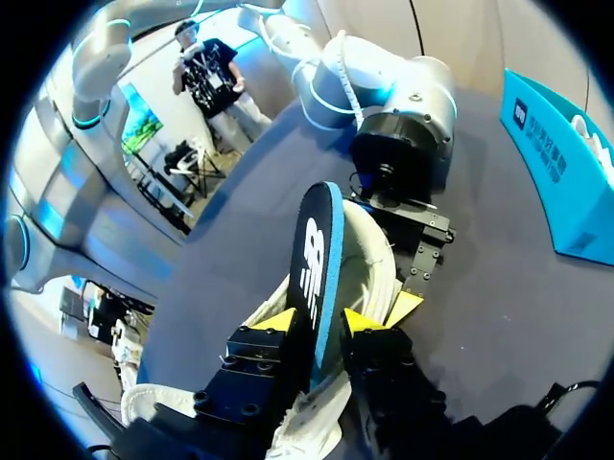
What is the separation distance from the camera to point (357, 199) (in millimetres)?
190

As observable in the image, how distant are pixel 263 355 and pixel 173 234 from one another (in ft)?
2.58

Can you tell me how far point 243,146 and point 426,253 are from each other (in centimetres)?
181.9

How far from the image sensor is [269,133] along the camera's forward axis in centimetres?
49.5

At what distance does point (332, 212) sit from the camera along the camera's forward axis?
8.8cm

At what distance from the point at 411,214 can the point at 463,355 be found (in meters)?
0.15

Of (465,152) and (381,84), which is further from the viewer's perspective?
(465,152)

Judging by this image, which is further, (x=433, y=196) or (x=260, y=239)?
(x=260, y=239)

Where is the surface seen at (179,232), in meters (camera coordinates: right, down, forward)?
(-0.585, -0.014, 0.694)

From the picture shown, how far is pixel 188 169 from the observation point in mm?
1704

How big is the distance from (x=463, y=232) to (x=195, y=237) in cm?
45.3

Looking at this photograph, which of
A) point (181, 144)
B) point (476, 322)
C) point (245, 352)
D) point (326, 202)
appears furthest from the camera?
point (181, 144)

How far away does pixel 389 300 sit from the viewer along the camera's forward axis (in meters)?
0.12

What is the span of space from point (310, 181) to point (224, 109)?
1453mm

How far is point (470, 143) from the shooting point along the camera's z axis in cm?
26.5

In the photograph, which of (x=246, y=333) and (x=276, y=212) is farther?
(x=276, y=212)

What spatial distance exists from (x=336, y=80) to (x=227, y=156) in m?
2.68

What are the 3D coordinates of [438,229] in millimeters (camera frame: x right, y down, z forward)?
(99, -5, 148)

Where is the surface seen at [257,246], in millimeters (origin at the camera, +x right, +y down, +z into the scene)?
(-91, 16, 284)

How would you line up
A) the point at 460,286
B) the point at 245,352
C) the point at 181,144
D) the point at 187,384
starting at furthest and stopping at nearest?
the point at 181,144, the point at 187,384, the point at 460,286, the point at 245,352

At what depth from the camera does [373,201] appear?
0.17 meters

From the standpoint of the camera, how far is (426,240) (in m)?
0.16

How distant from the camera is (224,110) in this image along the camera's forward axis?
1.23 meters
